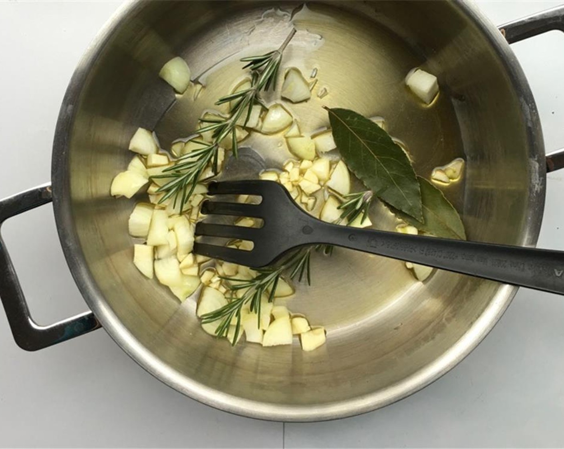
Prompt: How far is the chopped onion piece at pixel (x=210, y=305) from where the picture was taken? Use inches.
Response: roughly 19.0 inches

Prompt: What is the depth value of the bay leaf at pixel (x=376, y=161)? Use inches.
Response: roughly 18.4 inches

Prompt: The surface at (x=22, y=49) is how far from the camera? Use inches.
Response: roughly 19.5 inches

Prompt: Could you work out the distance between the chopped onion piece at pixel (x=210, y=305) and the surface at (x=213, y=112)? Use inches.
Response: roughly 4.4 inches

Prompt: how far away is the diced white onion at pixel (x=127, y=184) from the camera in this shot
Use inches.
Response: roughly 18.7 inches

